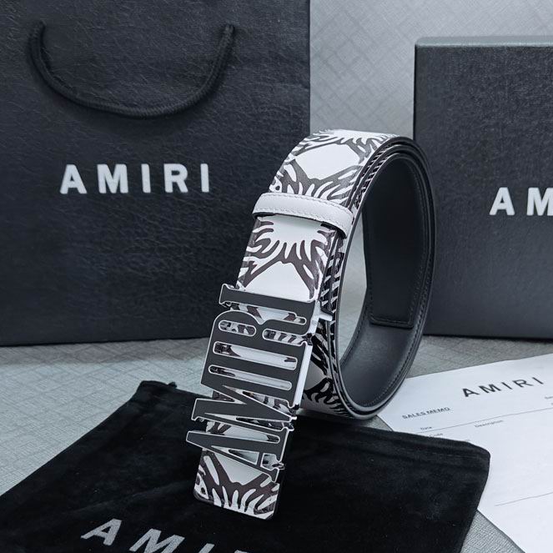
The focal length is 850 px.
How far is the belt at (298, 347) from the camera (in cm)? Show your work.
Edge pixels: (366, 132), (269, 517)
Actual span ~ 20.3 cm
Span in the image = sqrt((366 - 269)**2 + (517 - 132)**2) = 397 px
Depth = focal length * actual span / span in the image = 850 * 20.3 / 397 = 43.5 cm
